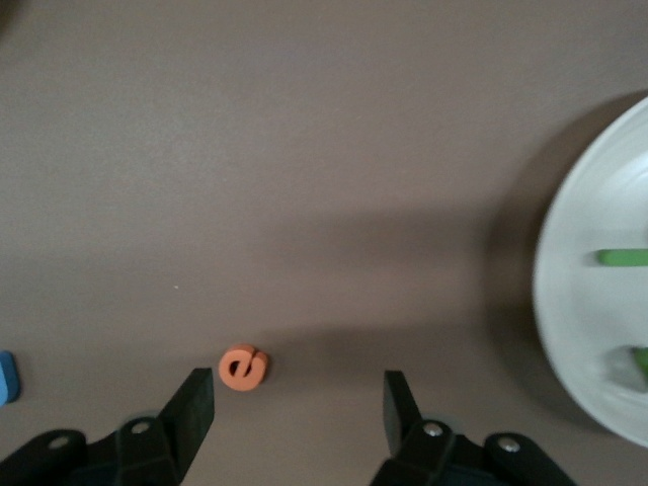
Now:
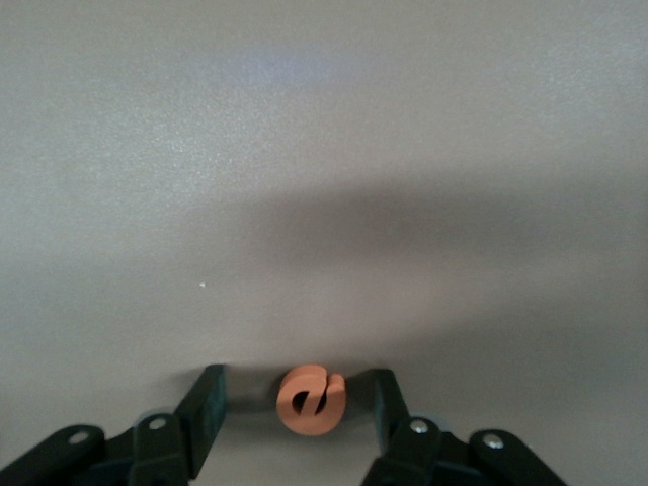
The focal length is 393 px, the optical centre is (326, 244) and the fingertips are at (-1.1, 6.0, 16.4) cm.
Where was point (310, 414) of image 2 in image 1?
[240, 376]
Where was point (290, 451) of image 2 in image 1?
[227, 401]
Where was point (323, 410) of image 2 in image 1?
[249, 374]
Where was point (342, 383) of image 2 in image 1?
[264, 356]
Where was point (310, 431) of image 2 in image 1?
[240, 388]
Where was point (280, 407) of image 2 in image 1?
[221, 370]
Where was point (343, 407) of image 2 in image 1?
[263, 372]
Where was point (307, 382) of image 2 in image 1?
[240, 355]
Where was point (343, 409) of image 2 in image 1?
[263, 374]
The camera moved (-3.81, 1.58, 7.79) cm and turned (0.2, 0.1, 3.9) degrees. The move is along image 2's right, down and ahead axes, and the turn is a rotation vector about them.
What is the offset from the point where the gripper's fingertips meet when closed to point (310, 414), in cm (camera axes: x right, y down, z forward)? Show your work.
Same point in image 1: (240, 376)
Lens distortion: small
With the camera's turn undone = (240, 376) rotated by (-0.2, -0.1, -3.9) degrees = (248, 383)
Disparity in x = 248 - 310 = -62 px
Pixels from centre = 248 - 326 = -78 px
Depth = (focal length · move right - pixels from centre · move ahead) / disparity = (393 · (-3.81) - (-78) · 7.79) / (-62) = (-1497.33 - (-607.62)) / (-62) = -889.71 / (-62) = 14.4 cm
Right of the camera = (x - centre x) · depth / focal length = (310 - 326) · 14.4 / 393 = -0.6 cm
Down from the camera = (y - centre y) · depth / focal length = (414 - 244) · 14.4 / 393 = 6.2 cm
From the fingertips = (right, down, depth) - fingertips = (-0.6, 6.2, 14.4) - (-1.1, 6.0, 16.4) = (0.5, 0.2, -2.0) cm
If I closed now, would that point be between the fingertips? yes
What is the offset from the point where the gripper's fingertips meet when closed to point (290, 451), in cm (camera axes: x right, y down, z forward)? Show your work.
Same point in image 1: (227, 401)
Lens distortion: small
With the camera's turn undone = (227, 401) rotated by (-0.2, -0.1, -3.9) degrees = (237, 409)
Disparity in x = 237 - 290 = -53 px
Pixels from centre = 237 - 326 = -89 px
Depth = (focal length · move right - pixels from centre · move ahead) / disparity = (393 · (-3.81) - (-89) · 7.79) / (-53) = (-1497.33 - (-693.31)) / (-53) = -804.02 / (-53) = 15.2 cm
Right of the camera = (x - centre x) · depth / focal length = (290 - 326) · 15.2 / 393 = -1.4 cm
Down from the camera = (y - centre y) · depth / focal length = (451 - 244) · 15.2 / 393 = 8.0 cm
From the fingertips = (right, down, depth) - fingertips = (-1.4, 8.0, 15.2) - (-1.1, 6.0, 16.4) = (-0.3, 2.0, -1.2) cm
If I closed now, would that point be between the fingertips? no
